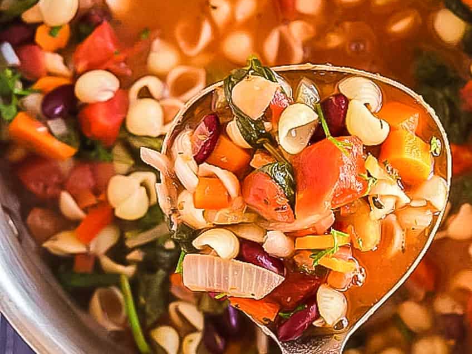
Q: Measure longest side of the diced tomato seen at [328, 178]. Roughly is fine.
A: Around 3 cm, longest side.
Q: Can u tell how long the chopped onion seen at [229, 276] is
Roughly is fine.
A: Around 3 cm, longest side.
Q: need width of the diced carrot seen at [38, 138]
Roughly is fine.
A: It measures about 1 cm.
Q: I'm wondering whether the diced tomato seen at [328, 178] is less wide than 5 cm. Write 1 for yes and 0 for no.
A: 1
